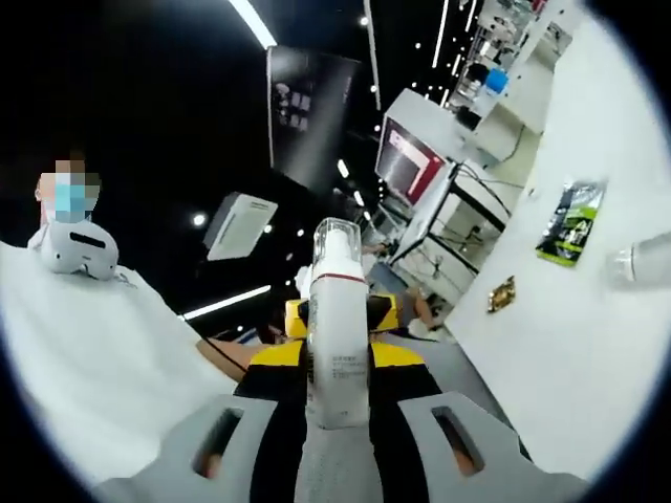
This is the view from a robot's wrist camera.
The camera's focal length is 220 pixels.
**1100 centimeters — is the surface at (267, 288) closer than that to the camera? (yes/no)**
Yes

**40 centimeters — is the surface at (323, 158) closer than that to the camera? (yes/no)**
No

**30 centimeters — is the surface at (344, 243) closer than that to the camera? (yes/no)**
Yes

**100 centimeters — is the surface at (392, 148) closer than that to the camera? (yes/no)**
Yes

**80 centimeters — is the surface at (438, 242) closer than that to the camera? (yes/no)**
No

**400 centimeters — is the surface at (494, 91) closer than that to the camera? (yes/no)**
Yes

